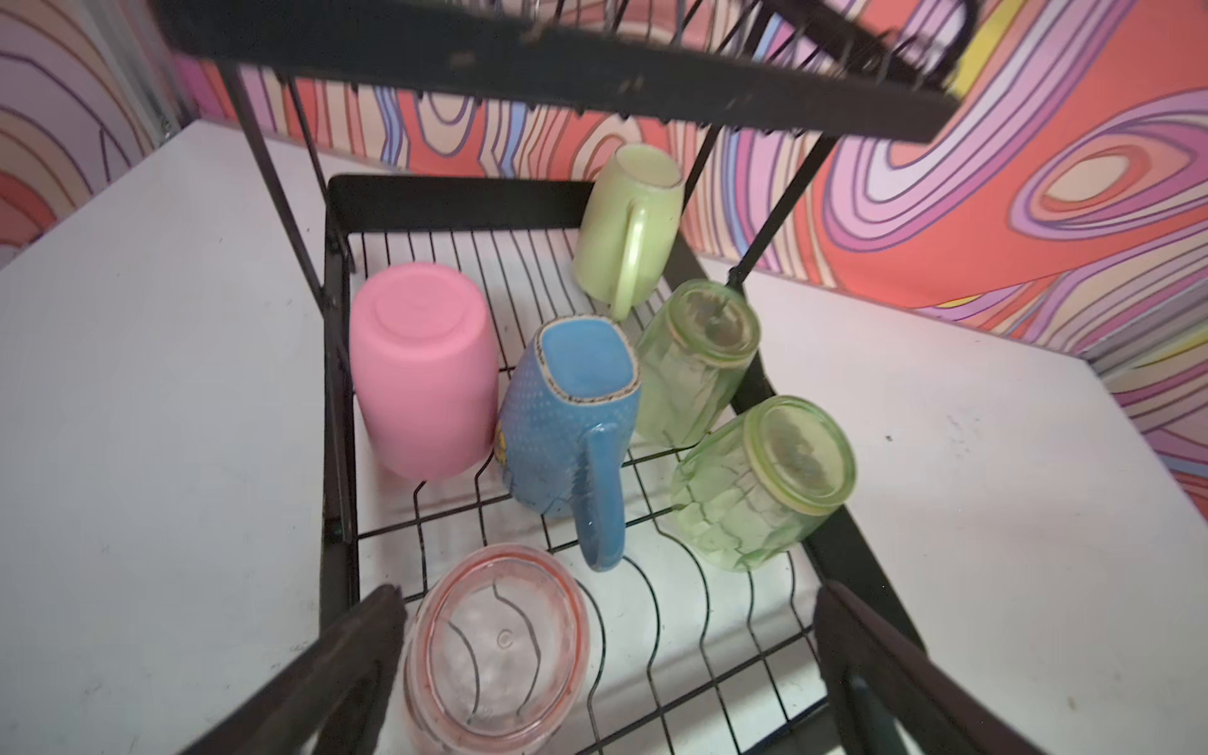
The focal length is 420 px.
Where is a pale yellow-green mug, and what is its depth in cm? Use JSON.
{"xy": [635, 206], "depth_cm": 30.8}
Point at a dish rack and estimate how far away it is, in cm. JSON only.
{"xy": [702, 677], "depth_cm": 24.1}
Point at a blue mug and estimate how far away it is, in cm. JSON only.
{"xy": [568, 415], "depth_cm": 19.3}
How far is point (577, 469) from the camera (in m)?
0.216
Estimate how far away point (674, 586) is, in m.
0.264
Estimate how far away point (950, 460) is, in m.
0.414
